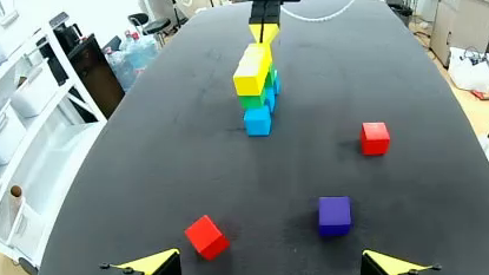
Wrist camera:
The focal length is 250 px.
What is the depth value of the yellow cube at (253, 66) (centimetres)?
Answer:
30.0 centimetres.
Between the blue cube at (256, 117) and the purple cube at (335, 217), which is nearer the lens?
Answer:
The purple cube.
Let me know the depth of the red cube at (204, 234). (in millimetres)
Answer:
237 millimetres.
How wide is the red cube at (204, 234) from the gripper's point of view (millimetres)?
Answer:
39 millimetres.
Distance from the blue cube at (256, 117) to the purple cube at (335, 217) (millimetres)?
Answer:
169 millimetres.
